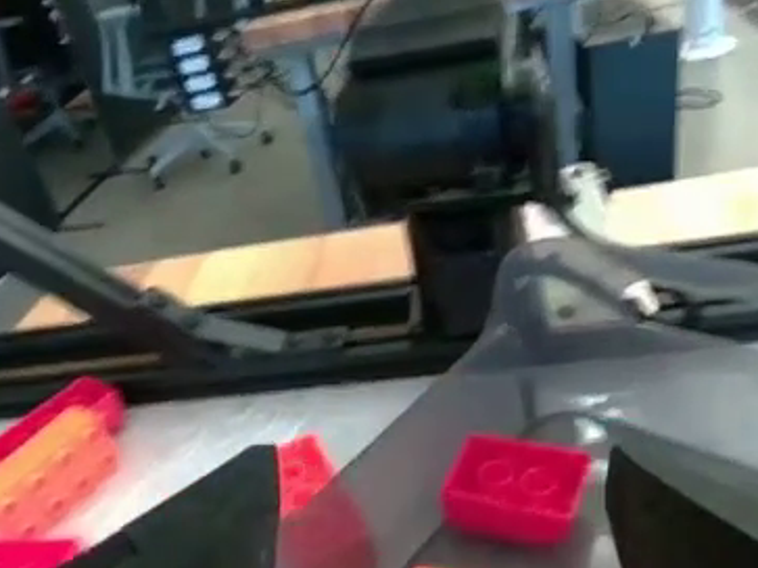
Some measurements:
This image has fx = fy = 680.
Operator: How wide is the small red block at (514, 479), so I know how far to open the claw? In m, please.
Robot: approx. 0.047 metres
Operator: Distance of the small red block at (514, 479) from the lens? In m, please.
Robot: approx. 0.245 metres
